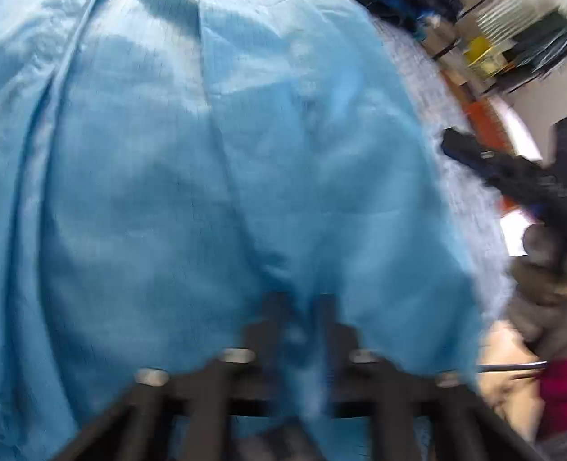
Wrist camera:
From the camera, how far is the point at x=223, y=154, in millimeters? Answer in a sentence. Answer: The distance between the lens and the point at x=223, y=154 is 137 mm.
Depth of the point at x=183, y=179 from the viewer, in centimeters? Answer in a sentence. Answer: The distance from the camera to the point at x=183, y=179 is 12.8 cm.
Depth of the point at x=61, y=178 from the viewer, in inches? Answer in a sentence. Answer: In camera coordinates, the point at x=61, y=178 has a depth of 4.0 in.
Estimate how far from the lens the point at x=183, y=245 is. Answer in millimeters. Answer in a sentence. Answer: The z-distance from the camera to the point at x=183, y=245 is 120 mm.
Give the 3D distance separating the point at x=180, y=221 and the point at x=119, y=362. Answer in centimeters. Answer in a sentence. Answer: The segment joining the point at x=180, y=221 and the point at x=119, y=362 has a length of 7.1 cm.
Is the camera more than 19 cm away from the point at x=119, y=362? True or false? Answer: false
